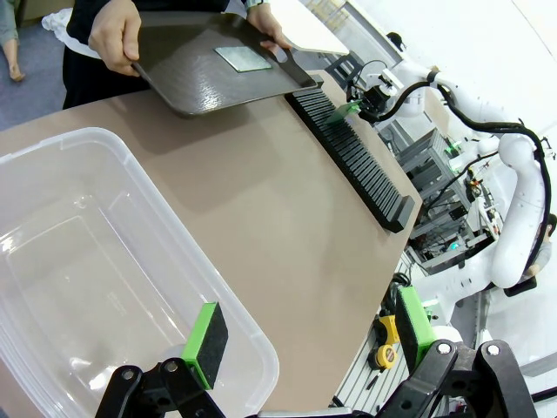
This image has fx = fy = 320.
From the lens, point (37, 80) is about 45.1 in away.
Out of point (485, 189) and point (338, 162), closest to the camera is point (338, 162).
With point (91, 296) set to zero depth, point (247, 273) sits at 6.2 in.
For point (372, 376) versus point (165, 337), the deeper object is point (372, 376).
Point (338, 162) lies at a distance from point (247, 273) of about 17.5 in.
